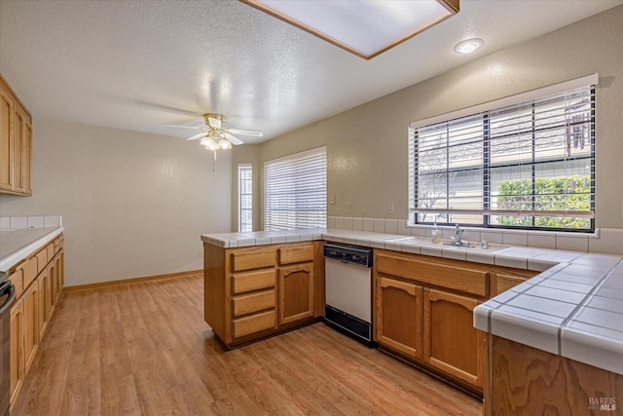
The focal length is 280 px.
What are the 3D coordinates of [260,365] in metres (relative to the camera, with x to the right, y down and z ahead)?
(-0.40, 1.22, 2.19)

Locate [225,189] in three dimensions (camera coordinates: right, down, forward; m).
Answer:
(-1.60, -0.34, 5.27)

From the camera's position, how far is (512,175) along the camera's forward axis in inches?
84.4

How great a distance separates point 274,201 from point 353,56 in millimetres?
3201

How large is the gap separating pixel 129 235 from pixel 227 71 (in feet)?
10.8

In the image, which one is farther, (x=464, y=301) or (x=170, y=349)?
(x=170, y=349)

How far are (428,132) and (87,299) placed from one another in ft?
15.1

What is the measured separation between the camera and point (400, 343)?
218 centimetres

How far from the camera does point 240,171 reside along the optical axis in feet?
17.7

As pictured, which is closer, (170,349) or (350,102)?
(170,349)

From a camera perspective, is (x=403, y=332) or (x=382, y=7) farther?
(x=403, y=332)

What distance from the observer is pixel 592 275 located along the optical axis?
1.17 m

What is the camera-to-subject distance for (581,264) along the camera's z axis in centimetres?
140

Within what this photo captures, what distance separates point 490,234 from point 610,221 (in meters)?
0.66

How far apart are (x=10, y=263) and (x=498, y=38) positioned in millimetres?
3448

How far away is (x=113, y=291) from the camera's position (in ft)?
13.2

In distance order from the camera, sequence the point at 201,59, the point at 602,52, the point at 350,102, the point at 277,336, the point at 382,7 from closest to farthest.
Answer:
the point at 382,7
the point at 602,52
the point at 201,59
the point at 277,336
the point at 350,102

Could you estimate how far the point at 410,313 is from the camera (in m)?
2.11

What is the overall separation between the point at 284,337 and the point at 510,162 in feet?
7.89

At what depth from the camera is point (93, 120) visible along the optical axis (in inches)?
151

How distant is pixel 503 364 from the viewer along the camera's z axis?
74 cm

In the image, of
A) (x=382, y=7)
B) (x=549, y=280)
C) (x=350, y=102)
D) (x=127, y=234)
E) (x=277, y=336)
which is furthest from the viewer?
(x=127, y=234)

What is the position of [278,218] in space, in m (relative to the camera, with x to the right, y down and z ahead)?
(-0.57, 0.19, 4.98)
